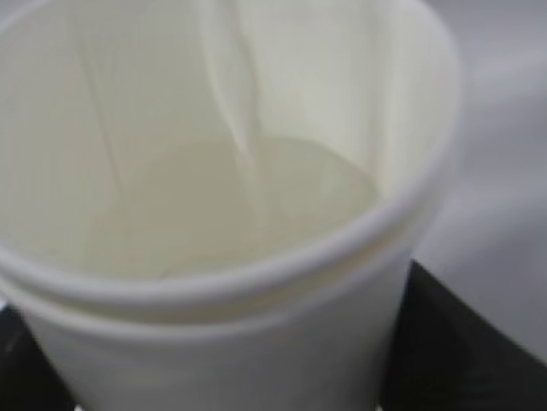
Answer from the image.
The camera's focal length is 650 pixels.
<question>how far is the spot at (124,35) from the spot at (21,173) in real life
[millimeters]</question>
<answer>30 mm</answer>
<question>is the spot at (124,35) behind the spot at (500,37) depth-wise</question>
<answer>No</answer>
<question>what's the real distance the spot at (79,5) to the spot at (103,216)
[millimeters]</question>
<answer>43 mm</answer>
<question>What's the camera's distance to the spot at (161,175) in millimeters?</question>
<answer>132 mm</answer>
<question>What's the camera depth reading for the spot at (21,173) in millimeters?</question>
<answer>104 mm</answer>
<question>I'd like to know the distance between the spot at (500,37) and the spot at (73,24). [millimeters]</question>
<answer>195 mm</answer>
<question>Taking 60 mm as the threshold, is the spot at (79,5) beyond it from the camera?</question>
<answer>Yes</answer>
